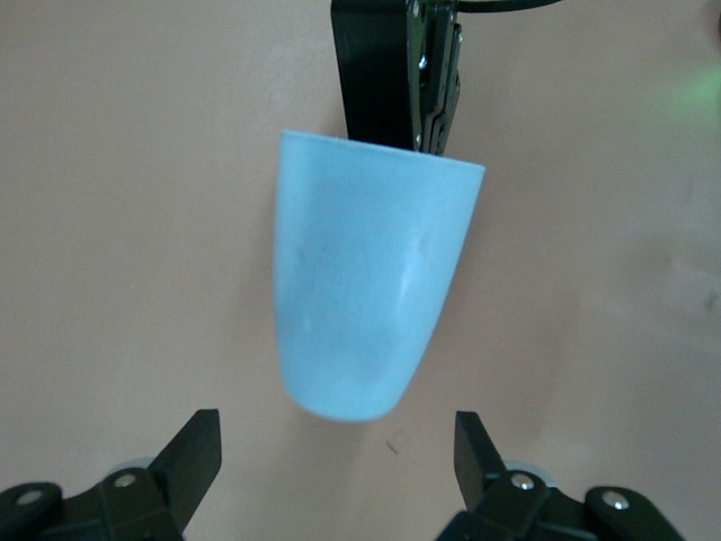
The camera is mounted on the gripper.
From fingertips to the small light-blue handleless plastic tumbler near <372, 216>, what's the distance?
8.4 centimeters
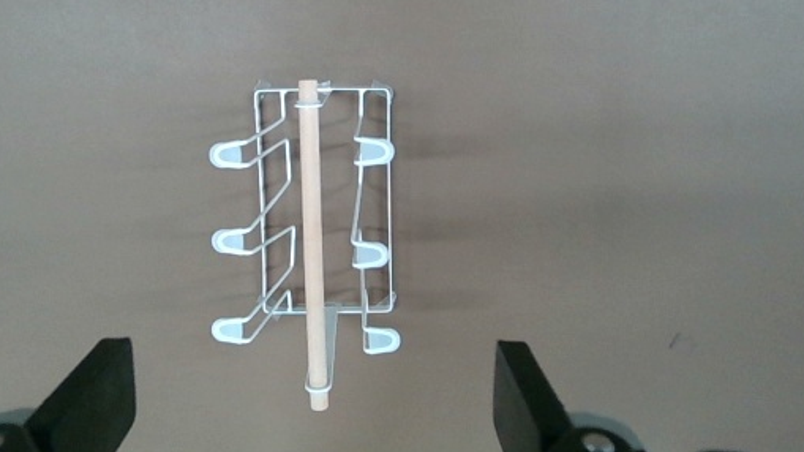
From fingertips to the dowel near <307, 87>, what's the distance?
28.6 centimeters
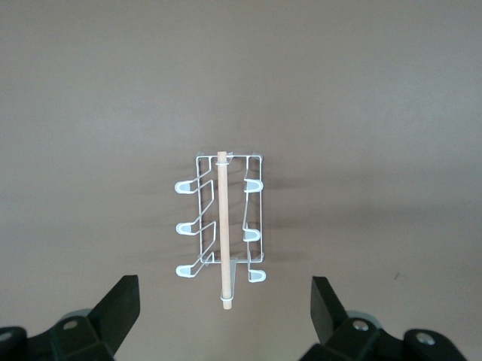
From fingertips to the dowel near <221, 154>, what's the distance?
28.5 centimeters
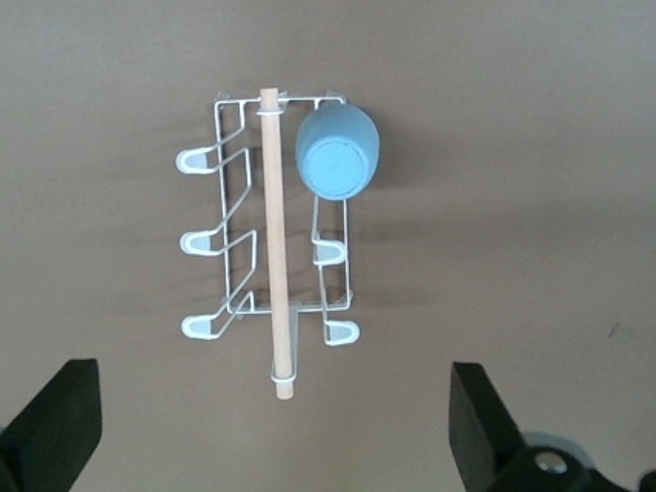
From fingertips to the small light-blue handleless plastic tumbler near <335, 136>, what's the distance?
31.9 centimeters
